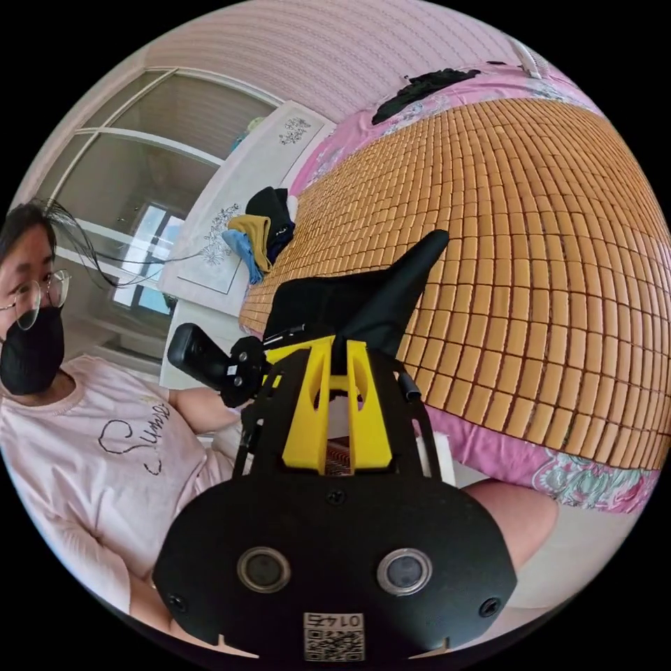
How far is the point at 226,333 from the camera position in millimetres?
1301

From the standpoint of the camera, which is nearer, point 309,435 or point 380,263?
point 309,435

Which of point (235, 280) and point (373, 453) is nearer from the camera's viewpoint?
point (373, 453)

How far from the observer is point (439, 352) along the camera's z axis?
0.766 feet

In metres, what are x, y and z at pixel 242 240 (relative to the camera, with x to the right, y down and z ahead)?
(-0.431, -0.460, 0.759)

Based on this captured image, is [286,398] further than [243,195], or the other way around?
[243,195]

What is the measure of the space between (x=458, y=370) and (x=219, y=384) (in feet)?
0.879

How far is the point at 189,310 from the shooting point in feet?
3.525

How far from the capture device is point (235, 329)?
52.20 inches

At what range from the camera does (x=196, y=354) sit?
5.55 inches

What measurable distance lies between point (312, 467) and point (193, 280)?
1.346 metres

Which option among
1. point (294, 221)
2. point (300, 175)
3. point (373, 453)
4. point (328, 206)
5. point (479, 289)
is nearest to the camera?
point (373, 453)

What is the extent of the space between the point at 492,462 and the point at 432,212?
0.401 m

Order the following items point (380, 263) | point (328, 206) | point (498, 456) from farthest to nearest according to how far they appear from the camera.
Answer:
point (328, 206) → point (380, 263) → point (498, 456)

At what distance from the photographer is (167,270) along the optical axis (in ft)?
2.898

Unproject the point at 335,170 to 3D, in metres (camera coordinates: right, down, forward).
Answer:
(-0.007, -0.806, 0.711)

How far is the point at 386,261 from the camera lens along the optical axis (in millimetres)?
343

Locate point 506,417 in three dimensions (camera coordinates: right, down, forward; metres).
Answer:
(0.179, 0.079, 0.152)

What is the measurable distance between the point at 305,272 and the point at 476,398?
1.787ft

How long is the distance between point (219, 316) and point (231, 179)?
0.953 metres

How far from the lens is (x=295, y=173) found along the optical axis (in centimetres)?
111.7

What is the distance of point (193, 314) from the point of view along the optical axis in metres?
1.099

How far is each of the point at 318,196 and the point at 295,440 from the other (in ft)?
3.209
